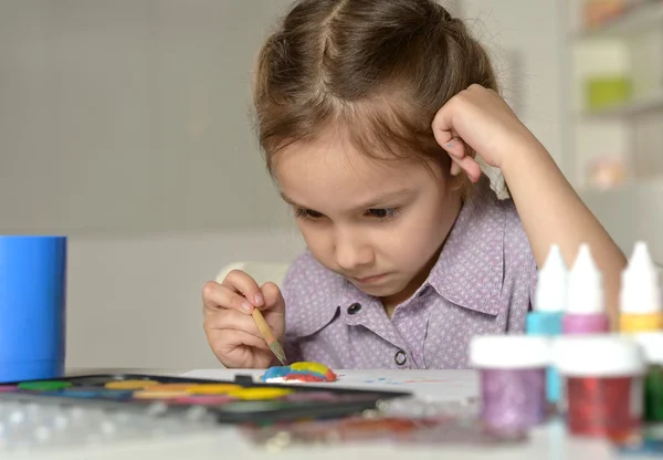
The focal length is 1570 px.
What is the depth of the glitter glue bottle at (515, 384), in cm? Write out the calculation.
Edge pixels: (510, 335), (510, 433)
Actual span ≈ 5.1 cm
Span in the image = 433 − 335 = 98 px
Depth = focal length × actual span ÷ span in the image = 1570 × 5.1 ÷ 98 = 81.7 cm
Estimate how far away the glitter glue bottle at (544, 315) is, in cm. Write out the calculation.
Edge pixels: (556, 245), (549, 402)
Actual span ≈ 9.1 cm
Span in the image = √((556 − 549)² + (402 − 245)²) = 157 px
Depth = focal length × actual span ÷ span in the image = 1570 × 9.1 ÷ 157 = 91.0 cm
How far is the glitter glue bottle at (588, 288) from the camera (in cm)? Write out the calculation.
Edge pixels: (584, 244), (584, 334)
Actual span ≈ 4.9 cm
Span in the image = 334 − 244 = 90 px
Depth = focal length × actual span ÷ span in the image = 1570 × 4.9 ÷ 90 = 85.5 cm
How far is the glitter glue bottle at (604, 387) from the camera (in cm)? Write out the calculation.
Edge pixels: (598, 334), (598, 436)
Actual span ≈ 5.1 cm
Span in the image = 436 − 334 = 102 px
Depth = focal length × actual span ÷ span in the image = 1570 × 5.1 ÷ 102 = 78.5 cm
